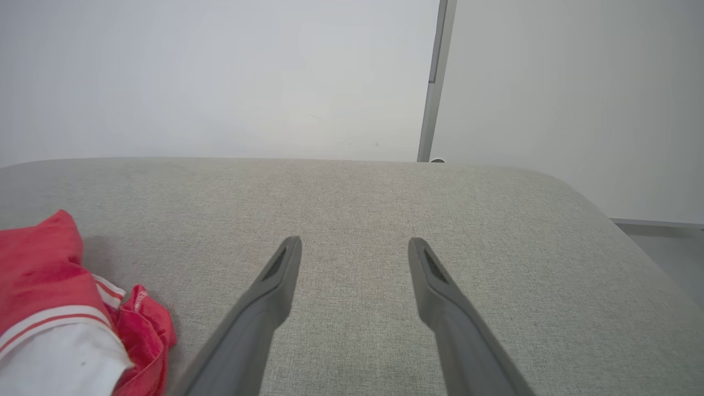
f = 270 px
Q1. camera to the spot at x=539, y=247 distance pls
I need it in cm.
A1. 28.1 cm

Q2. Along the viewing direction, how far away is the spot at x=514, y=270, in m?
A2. 0.254 m

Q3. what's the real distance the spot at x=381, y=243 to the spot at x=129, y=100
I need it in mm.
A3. 688 mm

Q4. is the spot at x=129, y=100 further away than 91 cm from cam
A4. no

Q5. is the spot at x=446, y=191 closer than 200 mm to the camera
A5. no

